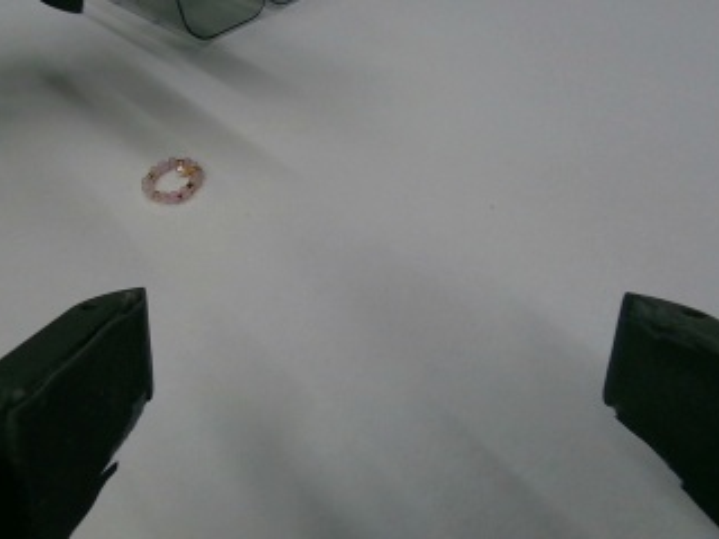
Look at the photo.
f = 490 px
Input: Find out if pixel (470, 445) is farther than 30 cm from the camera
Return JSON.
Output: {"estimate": false}
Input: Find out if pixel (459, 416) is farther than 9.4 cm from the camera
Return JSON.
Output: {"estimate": true}
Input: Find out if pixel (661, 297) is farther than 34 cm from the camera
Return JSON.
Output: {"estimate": false}
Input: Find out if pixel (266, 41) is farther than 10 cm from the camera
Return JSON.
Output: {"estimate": true}
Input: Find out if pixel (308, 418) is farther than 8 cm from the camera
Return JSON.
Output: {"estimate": true}
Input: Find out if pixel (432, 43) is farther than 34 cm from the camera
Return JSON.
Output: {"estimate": false}
